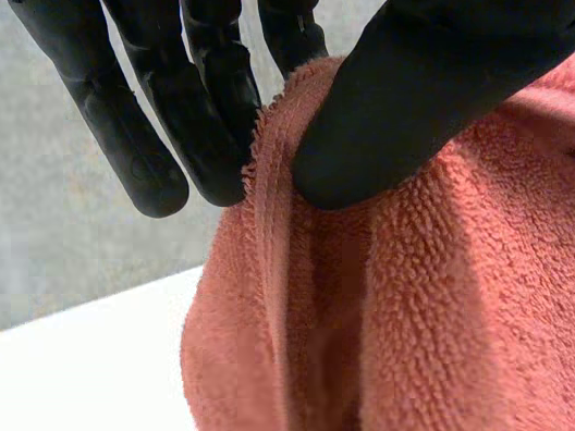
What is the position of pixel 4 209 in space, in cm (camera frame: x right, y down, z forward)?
(-38.7, -0.8, 56.9)

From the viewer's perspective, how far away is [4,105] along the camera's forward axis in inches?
21.66

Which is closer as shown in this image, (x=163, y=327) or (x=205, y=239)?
(x=163, y=327)

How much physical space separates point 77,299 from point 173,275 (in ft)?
0.464

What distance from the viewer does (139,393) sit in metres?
0.341

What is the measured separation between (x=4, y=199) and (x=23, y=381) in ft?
0.885

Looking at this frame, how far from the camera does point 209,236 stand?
0.661 meters

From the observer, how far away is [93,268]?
2.019ft

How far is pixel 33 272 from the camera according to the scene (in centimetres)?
59.1

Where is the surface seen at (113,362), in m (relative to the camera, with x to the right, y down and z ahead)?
(-0.167, 0.142, 0.405)

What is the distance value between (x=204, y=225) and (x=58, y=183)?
214 millimetres

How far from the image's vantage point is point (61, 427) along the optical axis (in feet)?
1.054

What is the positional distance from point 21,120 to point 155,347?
1.226 ft

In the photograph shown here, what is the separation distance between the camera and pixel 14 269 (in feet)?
1.914

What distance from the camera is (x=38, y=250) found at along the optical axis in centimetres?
58.9

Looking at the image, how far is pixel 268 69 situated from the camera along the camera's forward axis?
652 millimetres

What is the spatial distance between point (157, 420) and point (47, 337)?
11.74 inches

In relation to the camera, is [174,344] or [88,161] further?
[88,161]

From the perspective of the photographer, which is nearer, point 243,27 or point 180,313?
point 180,313

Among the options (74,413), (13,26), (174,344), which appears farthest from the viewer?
(13,26)

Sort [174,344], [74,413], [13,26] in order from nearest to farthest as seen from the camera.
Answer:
[74,413], [174,344], [13,26]

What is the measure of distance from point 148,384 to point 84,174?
35.8 centimetres

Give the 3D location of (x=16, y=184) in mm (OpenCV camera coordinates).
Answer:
(-371, -43, 569)
